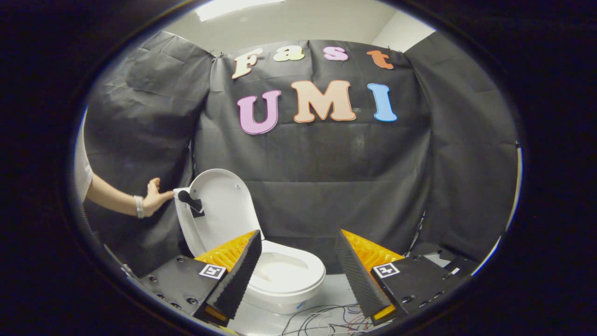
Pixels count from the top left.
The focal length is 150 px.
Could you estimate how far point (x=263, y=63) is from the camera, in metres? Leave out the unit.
0.769
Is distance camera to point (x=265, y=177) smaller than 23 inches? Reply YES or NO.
NO.
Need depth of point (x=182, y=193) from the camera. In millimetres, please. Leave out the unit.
410
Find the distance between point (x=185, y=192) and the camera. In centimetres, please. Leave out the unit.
42.5
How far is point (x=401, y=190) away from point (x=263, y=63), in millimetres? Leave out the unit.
1286
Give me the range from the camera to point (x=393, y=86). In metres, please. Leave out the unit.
0.657
